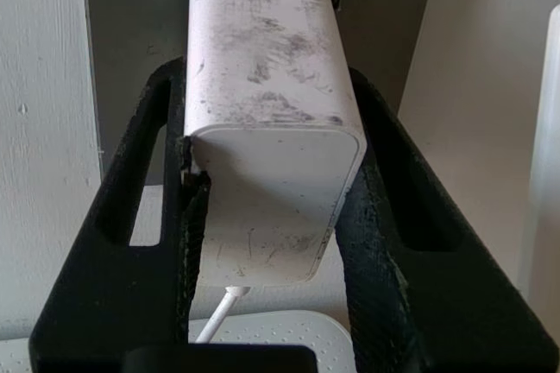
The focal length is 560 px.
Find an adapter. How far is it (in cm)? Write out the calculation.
Location: (266, 107)
Edges: (183, 132), (356, 103)
Size in the image = sqrt((356 - 183)**2 + (132 - 103)**2) = 175 px
Physical size ~ 3.0 cm
Depth = focal length * physical size / size in the image = 560 * 3.0 / 175 = 9.6 cm
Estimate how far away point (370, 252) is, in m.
0.085
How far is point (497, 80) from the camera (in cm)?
17.7
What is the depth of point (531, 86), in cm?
18.0
